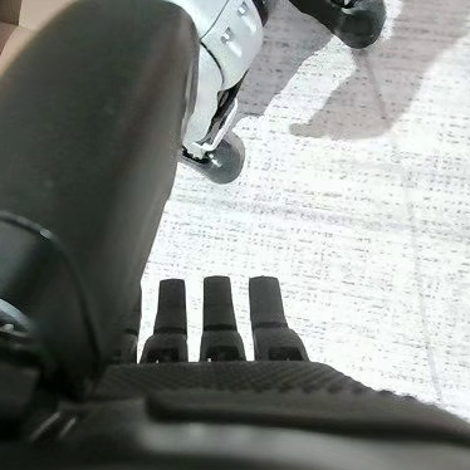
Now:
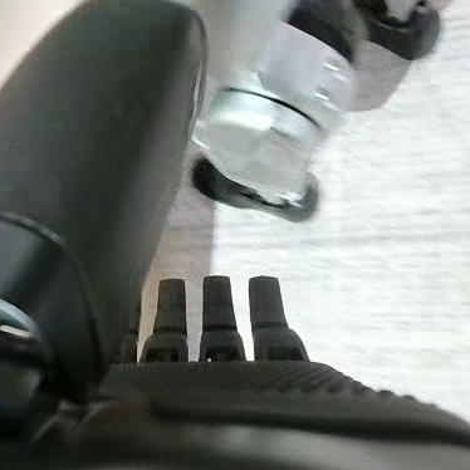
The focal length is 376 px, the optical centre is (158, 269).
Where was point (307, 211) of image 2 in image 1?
[228, 173]
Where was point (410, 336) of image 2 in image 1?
[293, 305]
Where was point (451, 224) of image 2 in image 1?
[349, 210]
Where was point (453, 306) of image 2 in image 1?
[334, 284]
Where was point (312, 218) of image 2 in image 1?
[232, 181]
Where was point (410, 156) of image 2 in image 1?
[329, 140]
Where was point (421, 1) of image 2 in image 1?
out of view
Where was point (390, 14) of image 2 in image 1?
out of view
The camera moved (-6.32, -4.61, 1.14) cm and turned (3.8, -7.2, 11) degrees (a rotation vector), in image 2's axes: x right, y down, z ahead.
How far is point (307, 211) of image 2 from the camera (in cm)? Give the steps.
Match in image 1: (228, 173)
Lens distortion: small
Corrected for the turn = (228, 173) rotated by (-3.8, 7.2, -11) degrees = (259, 180)
Parallax in x = 259 − 307 = -48 px
Pixels from centre = 259 − 158 = 101 px
Depth = (focal length × move right − pixels from centre × move ahead) ÷ parallax = (376 × (-6.32) − 101 × 1.14) ÷ (-48) = (-2376.32 − 115.14) ÷ (-48) = -2491.46 ÷ (-48) = 51.9 cm
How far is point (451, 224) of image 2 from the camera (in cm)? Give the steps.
Match in image 1: (349, 210)
Lens distortion: small
Corrected for the turn = (349, 210) rotated by (-3.8, 7.2, -11) degrees = (396, 190)
Parallax in x = 396 − 451 = -55 px
Pixels from centre = 396 − 158 = 238 px
Depth = (focal length × move right − pixels from centre × move ahead) ÷ parallax = (376 × (-6.32) − 238 × 1.14) ÷ (-55) = (-2376.32 − 271.32) ÷ (-55) = -2647.64 ÷ (-55) = 48.1 cm
